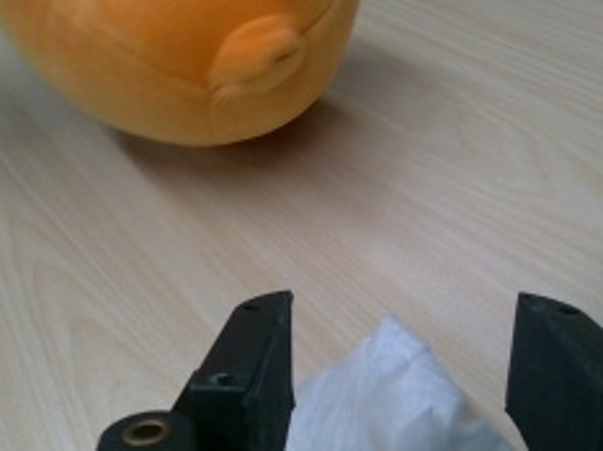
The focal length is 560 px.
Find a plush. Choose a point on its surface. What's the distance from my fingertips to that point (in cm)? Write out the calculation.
Where the fingertips would meet: pixel (391, 336), depth ≈ 11.2 cm
Plush: pixel (194, 63), depth ≈ 18.3 cm
Ahead = object depth - fingertip depth = 18.3 - 11.2 = 7.1 cm
Right of the fingertips ≈ -5.9 cm
Down from the fingertips ≈ -8.4 cm
Total distance = √(ahead² + right² + down²) = √(7.1² + (-5.9)² + (-8.4)²) = 12.5 cm
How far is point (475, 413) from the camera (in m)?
0.16
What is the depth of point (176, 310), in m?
0.21
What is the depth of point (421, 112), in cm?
25.5
